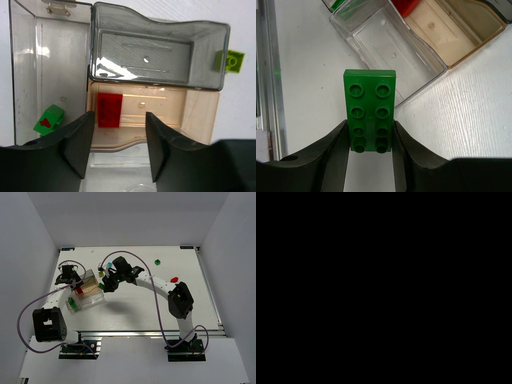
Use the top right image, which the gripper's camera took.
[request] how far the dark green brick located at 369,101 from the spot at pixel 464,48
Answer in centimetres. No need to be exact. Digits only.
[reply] 22
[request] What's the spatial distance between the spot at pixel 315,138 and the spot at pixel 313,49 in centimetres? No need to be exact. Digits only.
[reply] 16
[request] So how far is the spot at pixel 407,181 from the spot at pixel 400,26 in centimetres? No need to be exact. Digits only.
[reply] 27
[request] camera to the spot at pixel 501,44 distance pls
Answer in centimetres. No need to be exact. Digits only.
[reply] 27
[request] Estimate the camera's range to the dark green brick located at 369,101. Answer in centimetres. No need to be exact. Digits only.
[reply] 12
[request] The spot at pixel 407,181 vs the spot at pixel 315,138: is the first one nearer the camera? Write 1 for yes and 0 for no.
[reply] 1
